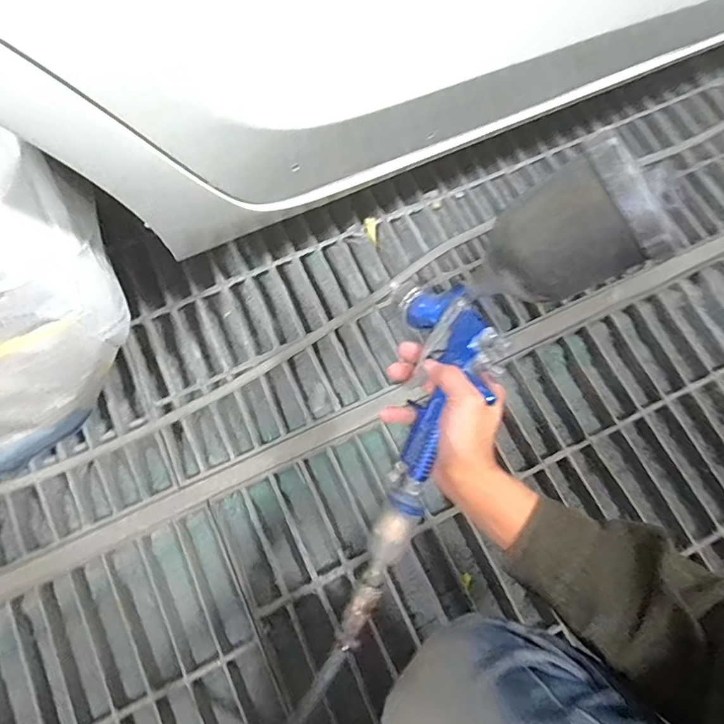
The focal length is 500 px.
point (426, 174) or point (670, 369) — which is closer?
point (670, 369)

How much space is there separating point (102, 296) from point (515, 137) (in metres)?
0.711

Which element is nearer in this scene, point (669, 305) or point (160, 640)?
point (160, 640)

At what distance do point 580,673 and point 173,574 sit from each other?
20.83 inches

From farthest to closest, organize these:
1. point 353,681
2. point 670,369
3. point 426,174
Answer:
point 426,174 > point 670,369 > point 353,681

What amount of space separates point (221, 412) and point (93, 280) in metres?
0.317

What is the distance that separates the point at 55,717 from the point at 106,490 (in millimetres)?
265

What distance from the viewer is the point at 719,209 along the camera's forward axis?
837mm

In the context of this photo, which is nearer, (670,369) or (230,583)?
(230,583)

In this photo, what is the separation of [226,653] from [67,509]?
28.8 cm

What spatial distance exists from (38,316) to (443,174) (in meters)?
0.638

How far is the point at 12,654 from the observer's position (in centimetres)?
61.8

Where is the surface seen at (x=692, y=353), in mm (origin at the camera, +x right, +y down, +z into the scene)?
(505, -13, 762)

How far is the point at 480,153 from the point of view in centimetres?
83.6

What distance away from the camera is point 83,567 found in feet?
2.135

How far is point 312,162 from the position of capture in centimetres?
75.4

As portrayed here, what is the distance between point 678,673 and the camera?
33.2 centimetres

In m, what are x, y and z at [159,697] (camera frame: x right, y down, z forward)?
(-0.245, 0.406, 0.604)

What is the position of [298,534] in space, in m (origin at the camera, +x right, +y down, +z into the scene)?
(-0.085, 0.232, 0.670)

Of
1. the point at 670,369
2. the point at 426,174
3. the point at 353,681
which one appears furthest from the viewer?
the point at 426,174

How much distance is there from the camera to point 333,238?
2.613ft

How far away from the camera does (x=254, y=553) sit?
658 mm

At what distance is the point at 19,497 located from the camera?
2.222 ft
